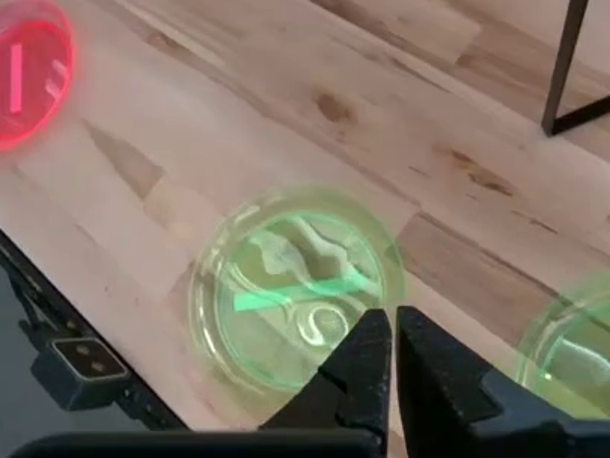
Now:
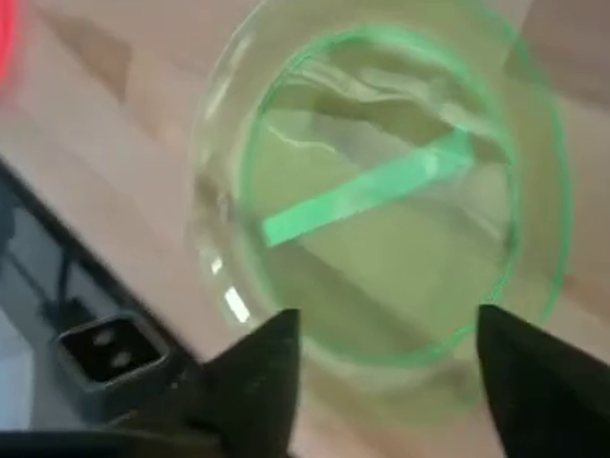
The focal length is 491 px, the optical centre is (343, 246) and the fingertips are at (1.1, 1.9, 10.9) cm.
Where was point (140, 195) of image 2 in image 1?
[134, 260]
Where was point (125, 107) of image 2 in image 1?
[144, 203]
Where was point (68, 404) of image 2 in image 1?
[46, 389]
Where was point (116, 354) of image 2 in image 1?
[93, 362]
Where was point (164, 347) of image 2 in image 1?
[123, 366]
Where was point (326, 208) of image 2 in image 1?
[279, 296]
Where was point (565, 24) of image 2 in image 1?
[411, 243]
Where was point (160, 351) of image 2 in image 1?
[123, 368]
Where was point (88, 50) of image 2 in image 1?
[121, 159]
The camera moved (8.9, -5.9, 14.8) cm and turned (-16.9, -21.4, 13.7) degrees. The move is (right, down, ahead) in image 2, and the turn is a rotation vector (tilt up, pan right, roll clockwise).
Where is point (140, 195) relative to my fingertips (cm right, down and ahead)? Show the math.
In image 1: (134, 260)
Lens distortion: small
Corrected for the turn = (134, 260) rotated by (16.9, 21.4, -13.7) degrees = (318, 142)
Parallax in x = 318 - 140 = 178 px
Pixels from centre = 318 - 343 = -25 px
Depth = (focal length * move right - pixels from centre * move ahead) / parallax = (491 * 8.9 - (-25) * 14.8) / 178 = (4369.9 - (-370)) / 178 = 4739.9 / 178 = 26.6 cm
Right of the camera = (x - centre x) * depth / focal length = (140 - 343) * 26.6 / 491 = -11.0 cm
Down from the camera = (y - centre y) * depth / focal length = (195 - 246) * 26.6 / 491 = -2.8 cm
Offset = (right, down, depth) - fingertips = (-11.0, -2.8, 26.6) - (1.1, 1.9, 10.9) = (-12.1, -4.7, 15.7) cm
Between the fingers? no
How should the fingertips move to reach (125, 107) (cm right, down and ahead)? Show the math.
In image 1: (144, 203)
Lens distortion: small
Corrected for the turn = (144, 203) rotated by (16.9, 21.4, -13.7) degrees = (310, 86)
Parallax in x = 310 - 125 = 185 px
Pixels from centre = 310 - 343 = -33 px
Depth = (focal length * move right - pixels from centre * move ahead) / parallax = (491 * 8.9 - (-33) * 14.8) / 185 = (4369.9 - (-488.4)) / 185 = 4858.3 / 185 = 26.3 cm
Right of the camera = (x - centre x) * depth / focal length = (125 - 343) * 26.3 / 491 = -11.7 cm
Down from the camera = (y - centre y) * depth / focal length = (107 - 246) * 26.3 / 491 = -7.4 cm
Offset = (right, down, depth) - fingertips = (-11.7, -7.4, 26.3) - (1.1, 1.9, 10.9) = (-12.8, -9.3, 15.4) cm
Between the fingers? no
